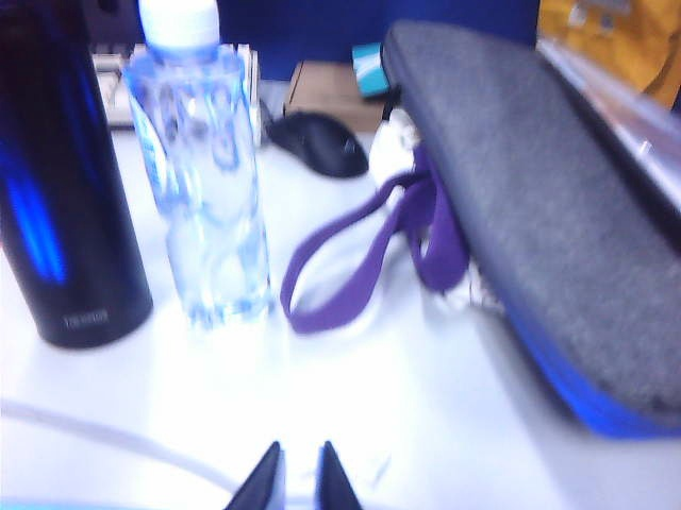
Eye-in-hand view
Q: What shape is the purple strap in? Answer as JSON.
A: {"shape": "loop"}
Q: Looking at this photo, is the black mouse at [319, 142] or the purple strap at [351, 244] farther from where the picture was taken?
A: The black mouse.
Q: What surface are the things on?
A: A white tabletop
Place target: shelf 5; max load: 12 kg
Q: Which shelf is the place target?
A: Shelf 5
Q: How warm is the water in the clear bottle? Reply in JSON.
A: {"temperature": null, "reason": "can't tell from a photo"}
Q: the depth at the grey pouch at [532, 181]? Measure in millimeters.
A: 302mm.
